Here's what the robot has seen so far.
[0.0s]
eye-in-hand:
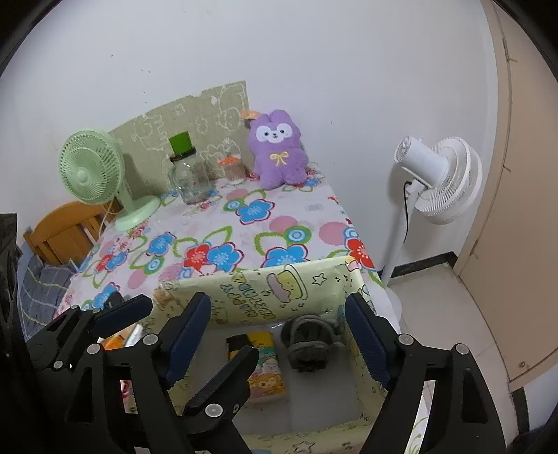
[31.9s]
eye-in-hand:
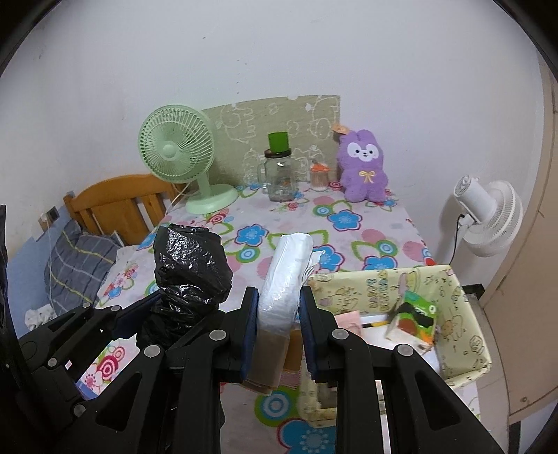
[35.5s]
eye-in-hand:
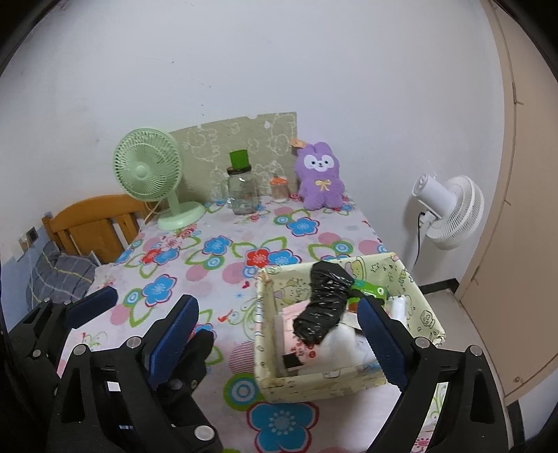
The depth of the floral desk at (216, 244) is 20.3 inches.
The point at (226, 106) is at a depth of 22.9 inches.
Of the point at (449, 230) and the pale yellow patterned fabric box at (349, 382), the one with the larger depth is the point at (449, 230).
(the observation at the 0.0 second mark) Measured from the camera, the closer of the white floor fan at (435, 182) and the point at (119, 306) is the point at (119, 306).
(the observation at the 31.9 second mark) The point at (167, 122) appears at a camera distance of 15.7 inches.
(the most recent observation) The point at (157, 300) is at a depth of 14.6 inches.
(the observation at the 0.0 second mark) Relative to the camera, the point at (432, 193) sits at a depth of 19.6 inches.
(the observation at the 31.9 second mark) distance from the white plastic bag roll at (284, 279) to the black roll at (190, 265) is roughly 2.1 inches
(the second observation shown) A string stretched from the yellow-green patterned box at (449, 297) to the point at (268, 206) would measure 18.9 inches.
